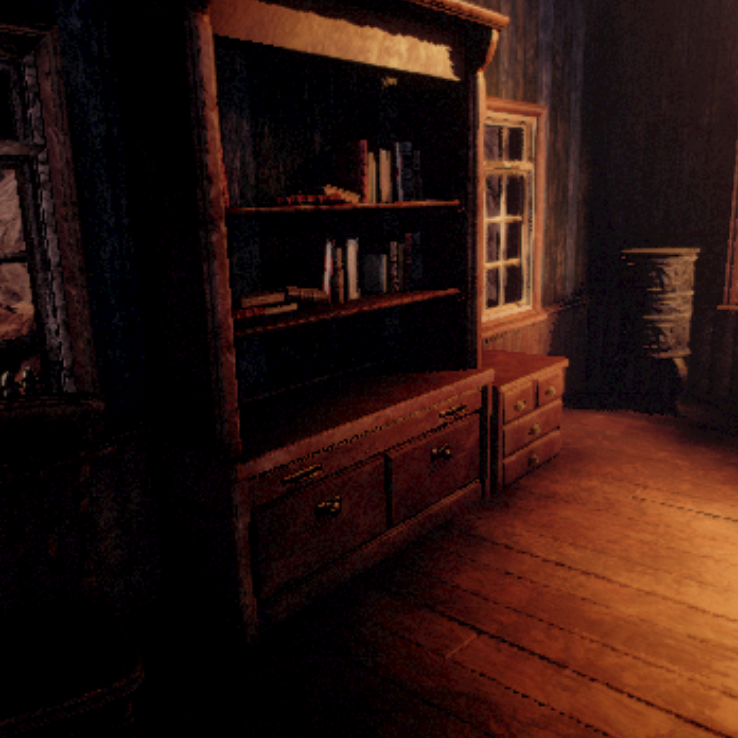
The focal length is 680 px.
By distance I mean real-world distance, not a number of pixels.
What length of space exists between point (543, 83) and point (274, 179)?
3068mm

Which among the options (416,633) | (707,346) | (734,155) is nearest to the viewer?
(416,633)

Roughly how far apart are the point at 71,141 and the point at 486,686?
103 inches

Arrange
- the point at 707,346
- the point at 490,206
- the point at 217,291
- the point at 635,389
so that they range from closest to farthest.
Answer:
the point at 217,291 < the point at 707,346 < the point at 635,389 < the point at 490,206

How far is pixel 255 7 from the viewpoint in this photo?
2590mm

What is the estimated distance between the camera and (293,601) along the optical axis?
9.80ft

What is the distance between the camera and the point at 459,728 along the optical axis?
7.73 ft

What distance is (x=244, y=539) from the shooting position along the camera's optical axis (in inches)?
105

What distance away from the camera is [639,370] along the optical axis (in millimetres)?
6495

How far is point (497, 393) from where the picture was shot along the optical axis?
413 centimetres

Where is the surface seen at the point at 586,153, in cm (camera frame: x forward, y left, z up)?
(631, -188, 191)

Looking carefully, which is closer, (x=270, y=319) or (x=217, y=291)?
(x=217, y=291)

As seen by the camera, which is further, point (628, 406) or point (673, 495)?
point (628, 406)

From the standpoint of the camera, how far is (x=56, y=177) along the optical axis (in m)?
2.45

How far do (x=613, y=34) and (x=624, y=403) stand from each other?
10.4 feet

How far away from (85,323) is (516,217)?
380cm

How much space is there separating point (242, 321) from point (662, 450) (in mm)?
3409

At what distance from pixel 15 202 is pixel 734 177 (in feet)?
55.3

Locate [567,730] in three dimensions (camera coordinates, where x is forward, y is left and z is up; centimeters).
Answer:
(237, -64, -121)

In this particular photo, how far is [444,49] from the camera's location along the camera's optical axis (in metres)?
3.59

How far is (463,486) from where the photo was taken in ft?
13.3

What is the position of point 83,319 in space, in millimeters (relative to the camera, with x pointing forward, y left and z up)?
(2593, 1149, 198)
